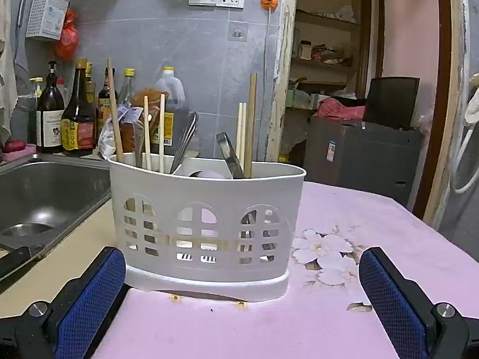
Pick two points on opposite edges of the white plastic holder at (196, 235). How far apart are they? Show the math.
True size ≈ 14.0 cm
Edges: (198, 293), (207, 158)
Apparent size = √((207 − 198)² + (293 − 158)²) = 135 px
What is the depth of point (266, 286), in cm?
25.7
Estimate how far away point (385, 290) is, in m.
0.082
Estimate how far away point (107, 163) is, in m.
0.634
